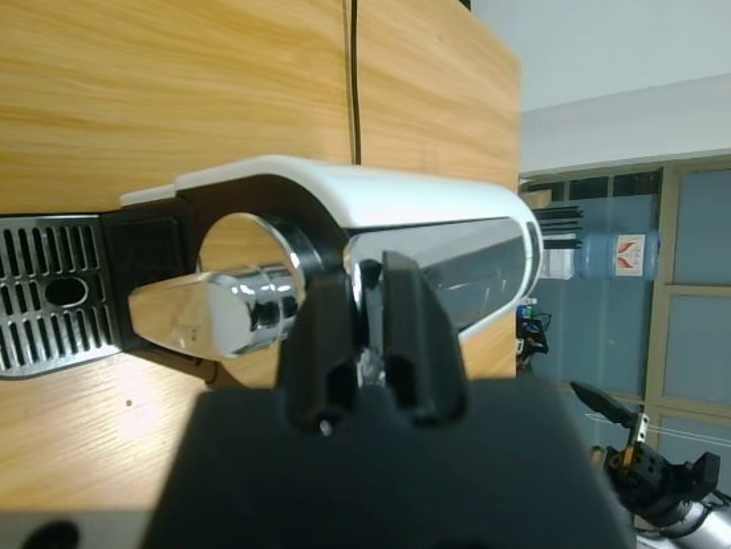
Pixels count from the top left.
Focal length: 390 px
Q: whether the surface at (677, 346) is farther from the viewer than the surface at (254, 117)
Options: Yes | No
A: Yes
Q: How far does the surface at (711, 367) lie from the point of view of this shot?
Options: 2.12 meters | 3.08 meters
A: 2.12 meters
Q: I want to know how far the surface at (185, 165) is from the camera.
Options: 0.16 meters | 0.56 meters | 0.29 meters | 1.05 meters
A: 0.29 meters
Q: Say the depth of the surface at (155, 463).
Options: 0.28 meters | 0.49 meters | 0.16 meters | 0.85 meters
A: 0.28 meters
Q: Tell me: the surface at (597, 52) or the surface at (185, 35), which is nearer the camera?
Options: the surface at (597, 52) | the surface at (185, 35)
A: the surface at (185, 35)
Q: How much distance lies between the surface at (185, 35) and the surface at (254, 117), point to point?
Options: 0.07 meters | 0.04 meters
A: 0.07 meters
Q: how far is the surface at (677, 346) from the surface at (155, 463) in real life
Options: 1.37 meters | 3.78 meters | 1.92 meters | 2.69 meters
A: 2.69 meters
